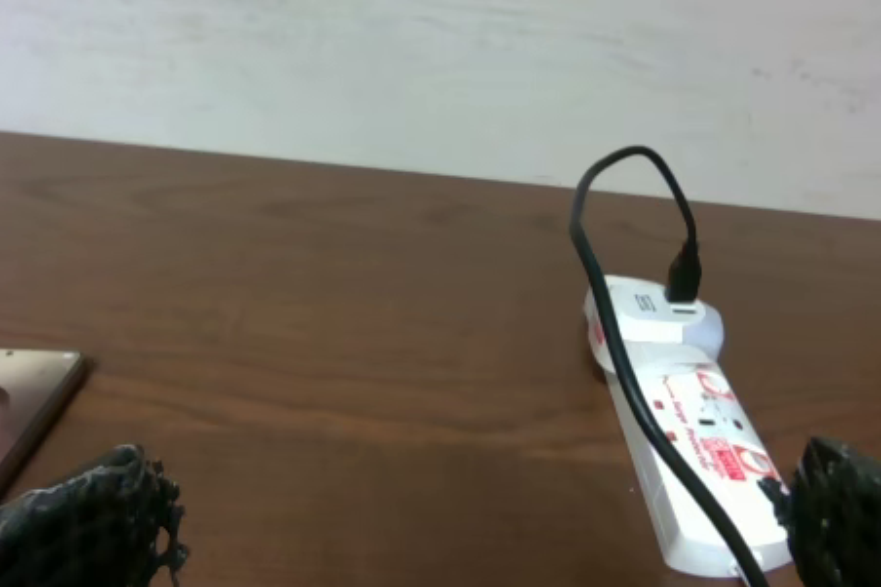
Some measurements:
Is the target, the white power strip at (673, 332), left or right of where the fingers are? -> right
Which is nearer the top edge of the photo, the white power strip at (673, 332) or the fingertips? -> the white power strip at (673, 332)
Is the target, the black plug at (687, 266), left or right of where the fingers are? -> right
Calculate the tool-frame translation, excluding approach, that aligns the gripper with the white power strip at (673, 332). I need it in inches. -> 4.2 right; 3.6 down
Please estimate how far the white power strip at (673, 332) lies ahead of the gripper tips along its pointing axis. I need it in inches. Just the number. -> 8.4
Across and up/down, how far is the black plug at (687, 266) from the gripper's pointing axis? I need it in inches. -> 4.7 right; 2.6 down
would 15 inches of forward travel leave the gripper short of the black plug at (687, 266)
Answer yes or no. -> no
